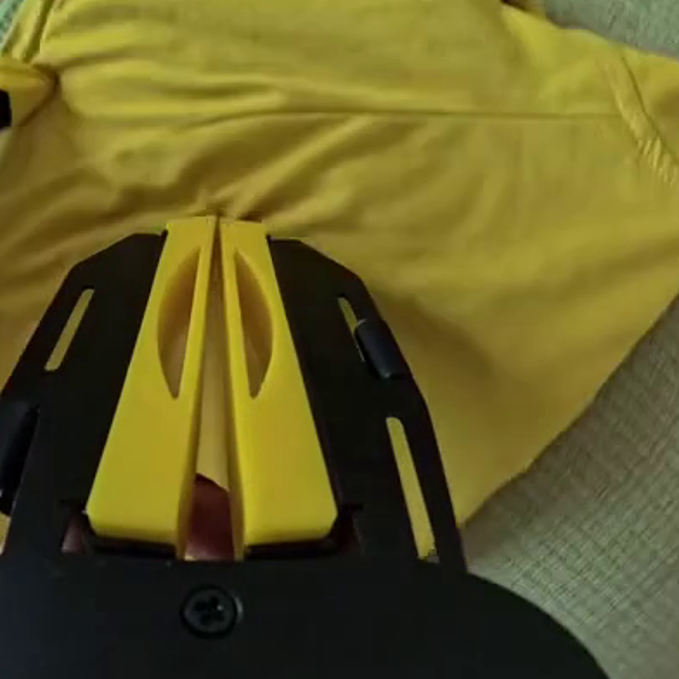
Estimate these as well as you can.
Depth of point [451, 44] from the viewer?
Roughly 17.2 cm from the viewpoint.
Depth of point [219, 38] from the viewer?
Roughly 18.0 cm from the viewpoint.
Depth of point [153, 78] from the viewer?
Roughly 18.4 cm from the viewpoint.
Depth of point [58, 177] from the viewer?
Roughly 19.4 cm from the viewpoint.
